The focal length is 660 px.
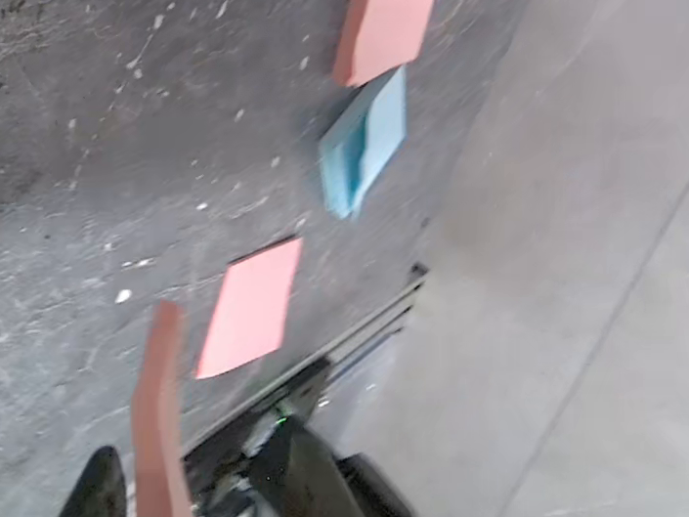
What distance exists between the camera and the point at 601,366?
2.449 feet

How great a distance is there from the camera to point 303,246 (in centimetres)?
46.0

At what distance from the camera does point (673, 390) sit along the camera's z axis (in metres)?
0.721

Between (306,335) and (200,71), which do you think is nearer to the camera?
(200,71)

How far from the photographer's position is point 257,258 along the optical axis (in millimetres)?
395

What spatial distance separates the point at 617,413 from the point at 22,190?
0.668 metres

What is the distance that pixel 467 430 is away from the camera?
0.836 meters

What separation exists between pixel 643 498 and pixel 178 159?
25.14 inches

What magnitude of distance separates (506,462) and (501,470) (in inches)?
0.47

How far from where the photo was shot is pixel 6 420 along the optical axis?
0.272 meters

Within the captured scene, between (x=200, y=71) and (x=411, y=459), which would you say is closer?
(x=200, y=71)

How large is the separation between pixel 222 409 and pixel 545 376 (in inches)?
16.13

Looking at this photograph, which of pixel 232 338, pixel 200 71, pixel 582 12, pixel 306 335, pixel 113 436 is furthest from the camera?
pixel 582 12

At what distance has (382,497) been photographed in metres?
0.492

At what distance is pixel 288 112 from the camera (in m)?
0.345

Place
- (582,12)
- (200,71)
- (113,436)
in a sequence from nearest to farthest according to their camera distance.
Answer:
(200,71) < (113,436) < (582,12)

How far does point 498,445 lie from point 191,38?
66.9 cm

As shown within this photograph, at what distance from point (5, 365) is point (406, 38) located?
0.274 m

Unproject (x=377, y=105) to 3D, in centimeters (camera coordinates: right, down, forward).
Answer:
(1.8, -9.0, 40.9)

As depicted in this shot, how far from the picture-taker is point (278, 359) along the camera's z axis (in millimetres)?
528

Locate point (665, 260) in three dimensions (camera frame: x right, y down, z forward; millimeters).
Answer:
(284, -8, 696)

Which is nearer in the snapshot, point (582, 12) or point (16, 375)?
point (16, 375)

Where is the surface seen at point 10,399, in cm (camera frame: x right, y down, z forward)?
(-14.0, 5.5, 26.6)
